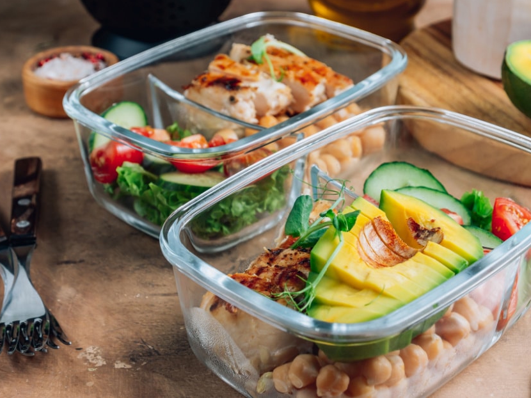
Query: When you look at this photo, can you tell me which of the two, the rectangular glass container at pixel column 412, row 327 or the salad greens at pixel column 210, row 221, is positioned farther away from the camera that took it?
Options: the rectangular glass container | the salad greens
Result: the salad greens
Query: Looking at this photo, what's the depth of the glass meal prep container at pixel column 199, row 116?
Options: 70cm | 142cm | 288cm | 34cm
Result: 70cm
